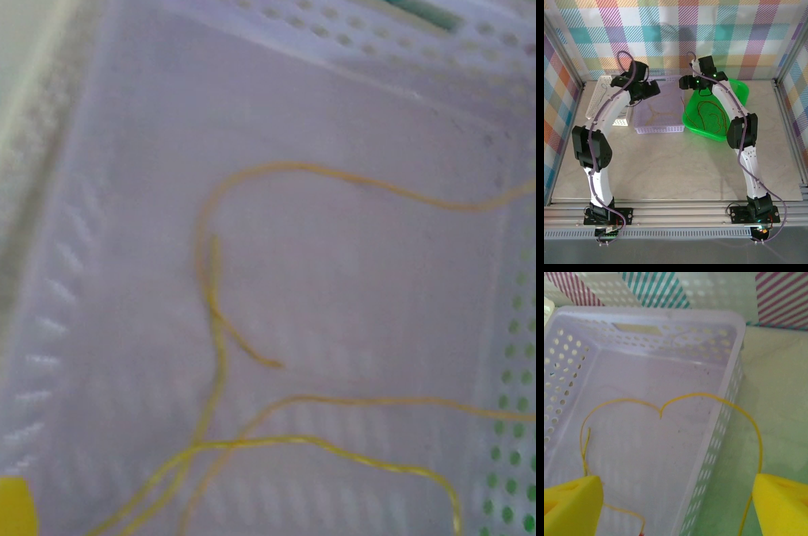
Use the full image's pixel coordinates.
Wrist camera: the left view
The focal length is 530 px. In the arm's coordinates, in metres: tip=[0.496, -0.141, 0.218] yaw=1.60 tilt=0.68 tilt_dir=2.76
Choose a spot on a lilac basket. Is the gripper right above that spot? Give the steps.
Lilac basket: pixel (429, 302)
Spot straight below the gripper: (175, 429)
Offset right in the image ≈ 0.145 m
Offset up in the image ≈ 0.070 m
Image right, in the arm's axes = (cos(yaw), sin(yaw)) = (cos(1.60), sin(1.60)) = (-0.029, 1.000)
Image up, in the arm's axes = (-sin(yaw), cos(yaw)) = (-1.000, -0.029)
Move = offset right × image right + offset up × image up = 0.145 × (-0.029, 1.000) + 0.070 × (-1.000, -0.029) = (-0.074, 0.143) m
New position = tip + move = (0.496, -0.141) + (-0.074, 0.143) = (0.422, 0.002) m
Length of the move = √((-0.074)² + 0.143²) = 0.161 m
Lined up (within 0.02 m)? 0.161 ≥ 0.02, so no
